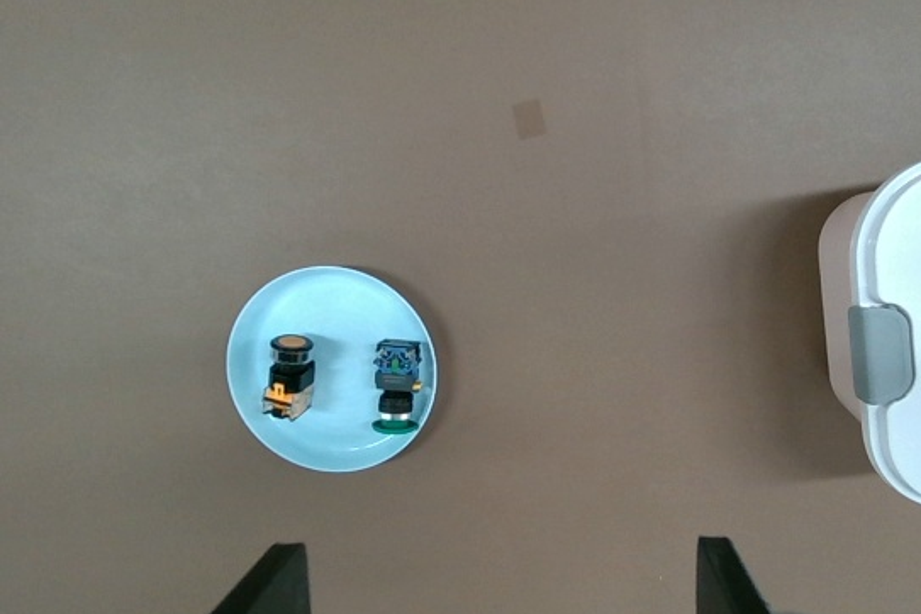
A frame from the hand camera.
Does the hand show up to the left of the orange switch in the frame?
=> No.
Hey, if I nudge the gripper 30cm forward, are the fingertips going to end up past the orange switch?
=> No.
